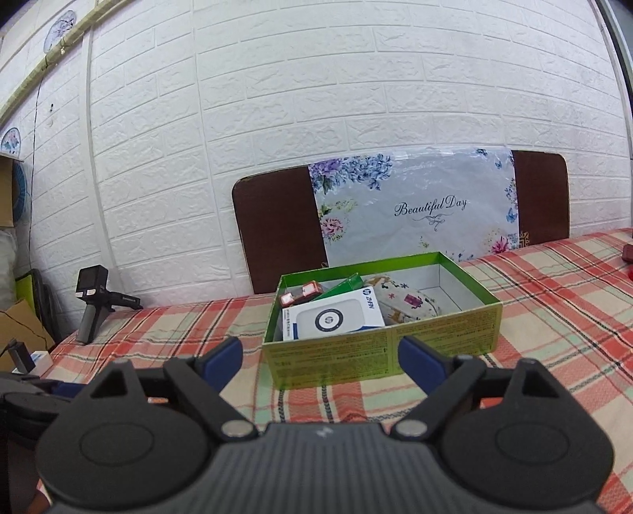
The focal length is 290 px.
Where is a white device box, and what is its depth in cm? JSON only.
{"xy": [352, 311], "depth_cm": 32.1}
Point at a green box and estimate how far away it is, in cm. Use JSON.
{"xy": [368, 354], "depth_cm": 29.6}
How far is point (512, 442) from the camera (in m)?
0.045
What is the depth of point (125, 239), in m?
0.584
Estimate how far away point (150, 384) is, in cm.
7.6
